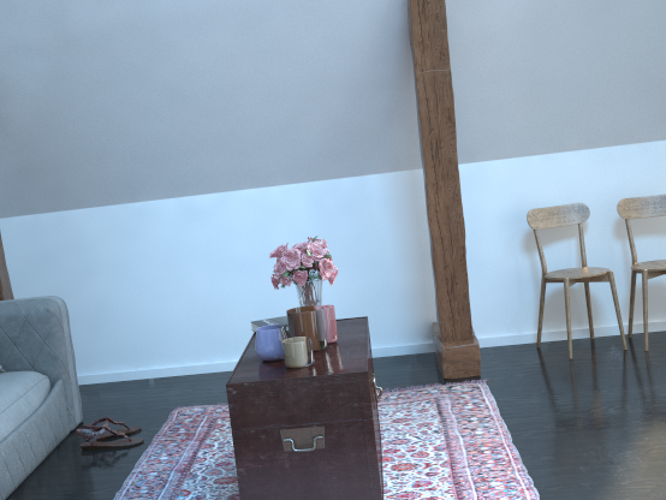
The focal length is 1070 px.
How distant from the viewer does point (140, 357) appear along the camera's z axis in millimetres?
5670

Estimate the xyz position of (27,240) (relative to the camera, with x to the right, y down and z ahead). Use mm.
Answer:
(-1646, -49, 5616)

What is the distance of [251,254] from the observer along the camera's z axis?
559 centimetres

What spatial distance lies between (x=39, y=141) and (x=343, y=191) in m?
1.57

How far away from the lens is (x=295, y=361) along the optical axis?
10.8 ft

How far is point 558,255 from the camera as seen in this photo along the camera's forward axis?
5.54 meters

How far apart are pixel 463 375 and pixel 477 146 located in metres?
1.18

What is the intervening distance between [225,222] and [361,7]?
4.61 feet

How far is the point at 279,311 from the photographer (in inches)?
221

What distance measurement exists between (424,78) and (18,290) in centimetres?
248

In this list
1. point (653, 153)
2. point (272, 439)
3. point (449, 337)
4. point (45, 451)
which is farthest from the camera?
point (653, 153)

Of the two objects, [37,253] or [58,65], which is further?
[37,253]

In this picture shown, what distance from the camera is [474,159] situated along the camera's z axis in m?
5.48

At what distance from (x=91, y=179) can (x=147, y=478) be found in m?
2.04

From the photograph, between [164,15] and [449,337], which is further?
[449,337]

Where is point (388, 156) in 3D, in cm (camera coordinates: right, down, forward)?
(28, -47, 544)

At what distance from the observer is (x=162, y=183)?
548 cm

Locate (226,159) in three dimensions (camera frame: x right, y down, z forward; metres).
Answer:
(-0.54, -0.46, 5.39)

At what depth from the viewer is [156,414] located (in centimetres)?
488

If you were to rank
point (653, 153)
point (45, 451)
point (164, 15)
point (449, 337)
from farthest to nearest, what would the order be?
1. point (653, 153)
2. point (449, 337)
3. point (164, 15)
4. point (45, 451)

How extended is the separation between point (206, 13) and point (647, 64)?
205 cm

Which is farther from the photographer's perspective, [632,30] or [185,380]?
[185,380]

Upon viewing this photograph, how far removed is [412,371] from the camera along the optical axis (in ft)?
17.1
